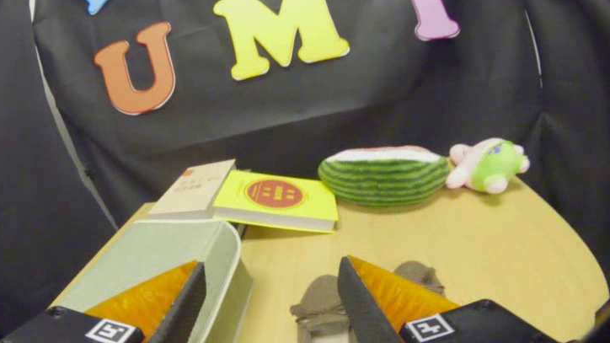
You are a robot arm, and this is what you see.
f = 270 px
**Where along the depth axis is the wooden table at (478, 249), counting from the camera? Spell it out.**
Forty centimetres

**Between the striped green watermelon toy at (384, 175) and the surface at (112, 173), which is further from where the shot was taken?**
The surface at (112, 173)

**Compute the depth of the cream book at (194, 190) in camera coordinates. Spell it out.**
Sixty-four centimetres

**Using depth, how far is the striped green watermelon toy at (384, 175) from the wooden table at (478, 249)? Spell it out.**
Twenty-seven centimetres

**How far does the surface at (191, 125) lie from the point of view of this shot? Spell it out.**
Eighty centimetres

